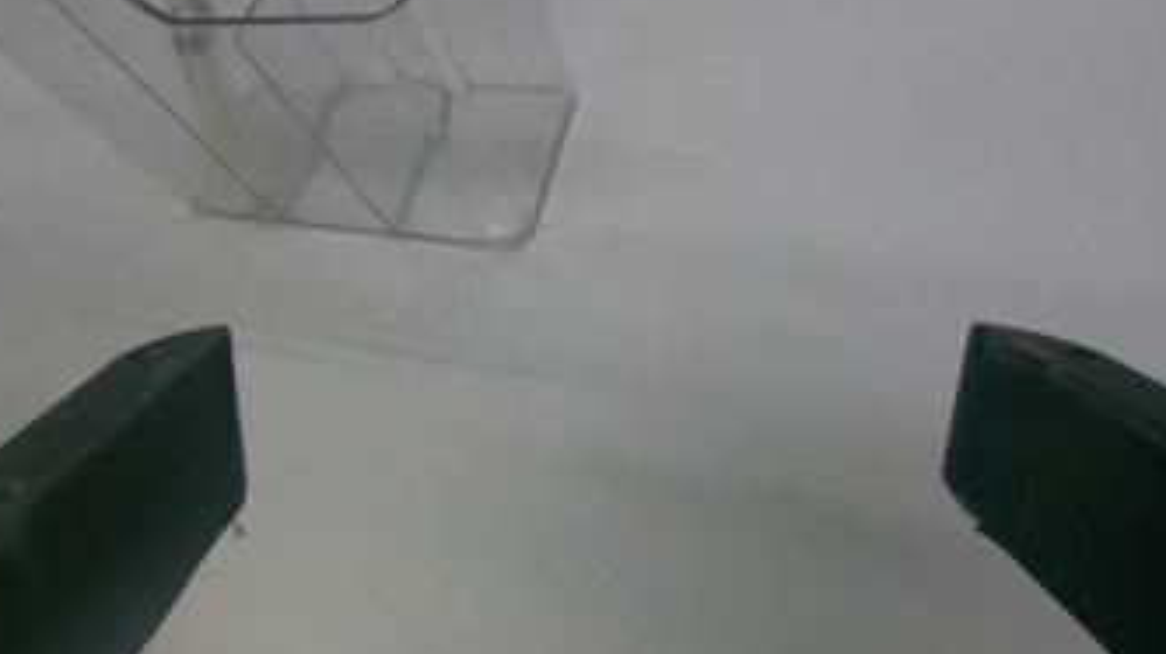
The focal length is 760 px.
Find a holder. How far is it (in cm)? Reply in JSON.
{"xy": [358, 117], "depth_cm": 17.1}
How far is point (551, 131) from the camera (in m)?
0.218
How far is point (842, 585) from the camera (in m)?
0.154
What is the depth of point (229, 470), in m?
0.090
